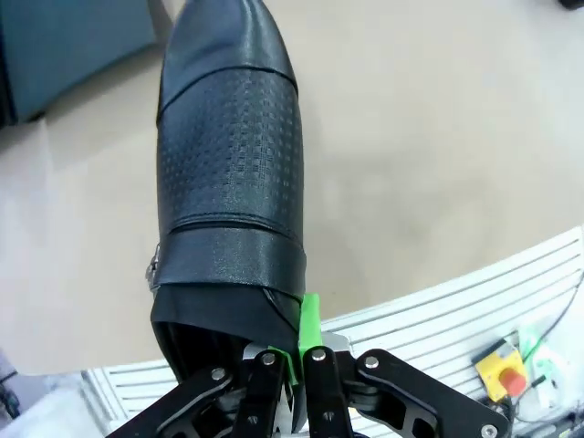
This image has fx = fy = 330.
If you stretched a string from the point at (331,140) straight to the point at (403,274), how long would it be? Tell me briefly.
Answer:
Approximately 6.5 inches.
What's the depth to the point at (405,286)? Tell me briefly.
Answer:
Somewhere near 13.8 inches.
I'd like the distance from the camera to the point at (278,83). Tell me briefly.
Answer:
5.5 inches, roughly.
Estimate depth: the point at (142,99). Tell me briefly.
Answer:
Somewhere near 13.4 inches.
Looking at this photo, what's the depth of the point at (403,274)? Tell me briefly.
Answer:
13.7 inches.
